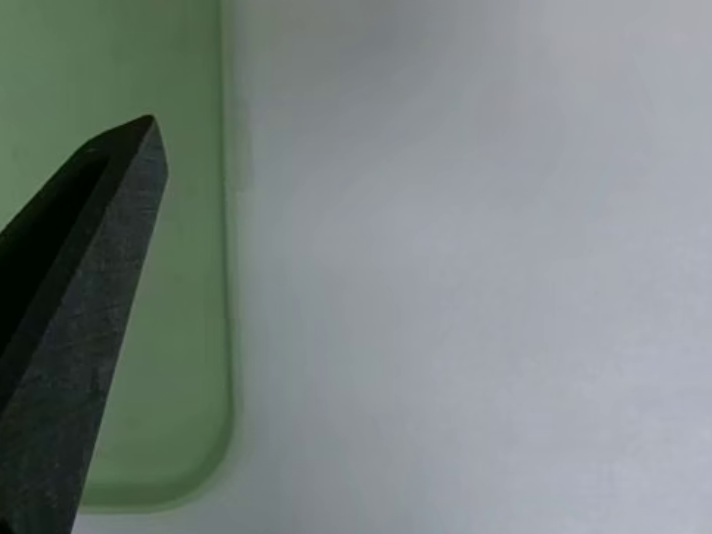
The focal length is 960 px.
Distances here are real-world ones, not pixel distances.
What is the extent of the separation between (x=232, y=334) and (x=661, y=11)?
18.9cm

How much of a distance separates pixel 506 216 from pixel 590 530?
11.5 centimetres

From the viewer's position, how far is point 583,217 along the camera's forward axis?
0.331m

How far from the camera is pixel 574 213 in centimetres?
33.1

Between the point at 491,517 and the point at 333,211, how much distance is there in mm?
121

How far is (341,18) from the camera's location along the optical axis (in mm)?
335

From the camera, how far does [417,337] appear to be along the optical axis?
340 millimetres

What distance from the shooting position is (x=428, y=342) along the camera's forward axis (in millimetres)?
340

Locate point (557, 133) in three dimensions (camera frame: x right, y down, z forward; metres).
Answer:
(0.071, -0.047, 0.330)

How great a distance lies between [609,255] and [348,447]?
0.375 feet

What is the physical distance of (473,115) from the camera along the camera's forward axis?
0.333m

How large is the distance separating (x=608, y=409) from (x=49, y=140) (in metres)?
0.219

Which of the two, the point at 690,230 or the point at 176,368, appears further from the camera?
the point at 176,368

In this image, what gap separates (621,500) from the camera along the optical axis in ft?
1.106

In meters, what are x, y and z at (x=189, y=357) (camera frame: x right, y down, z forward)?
(-0.058, 0.031, 0.348)

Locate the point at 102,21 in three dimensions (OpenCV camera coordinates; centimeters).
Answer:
(-8.9, -8.7, 34.2)

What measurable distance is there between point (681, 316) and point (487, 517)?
99 mm

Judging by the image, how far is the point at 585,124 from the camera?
0.329 metres

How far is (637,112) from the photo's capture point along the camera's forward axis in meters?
0.327
